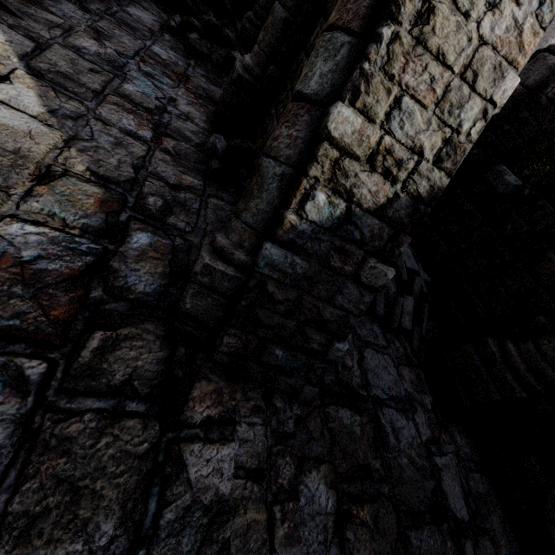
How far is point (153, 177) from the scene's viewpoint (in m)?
4.11

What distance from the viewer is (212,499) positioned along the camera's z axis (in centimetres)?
232

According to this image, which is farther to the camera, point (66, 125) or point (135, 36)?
point (135, 36)

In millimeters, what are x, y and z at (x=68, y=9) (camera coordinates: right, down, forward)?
(-4092, -5244, 5422)

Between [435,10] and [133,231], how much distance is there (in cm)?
357

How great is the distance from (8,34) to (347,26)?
16.6 ft

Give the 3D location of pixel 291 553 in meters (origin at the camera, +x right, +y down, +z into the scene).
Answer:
(0.12, 2.41, 2.42)

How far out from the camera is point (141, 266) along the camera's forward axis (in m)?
3.16

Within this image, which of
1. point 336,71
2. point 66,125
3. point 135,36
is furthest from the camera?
point 135,36

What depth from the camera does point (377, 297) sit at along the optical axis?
526 cm

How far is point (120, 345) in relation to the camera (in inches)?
102

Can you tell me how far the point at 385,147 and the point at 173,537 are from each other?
3571 mm

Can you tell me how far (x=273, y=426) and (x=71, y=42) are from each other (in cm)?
700

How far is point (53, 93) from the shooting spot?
12.9ft

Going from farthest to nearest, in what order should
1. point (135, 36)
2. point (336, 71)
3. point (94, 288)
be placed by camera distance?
point (135, 36), point (94, 288), point (336, 71)

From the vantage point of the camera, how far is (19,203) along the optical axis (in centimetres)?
280

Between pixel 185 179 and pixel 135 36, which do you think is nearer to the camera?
pixel 185 179

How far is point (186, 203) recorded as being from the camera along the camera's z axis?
4.20 meters

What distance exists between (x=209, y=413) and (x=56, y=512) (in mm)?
1192

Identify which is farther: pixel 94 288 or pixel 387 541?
pixel 387 541

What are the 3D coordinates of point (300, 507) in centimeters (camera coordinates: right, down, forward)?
(22, 221, 267)

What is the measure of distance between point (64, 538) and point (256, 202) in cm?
290

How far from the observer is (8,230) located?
2.60m
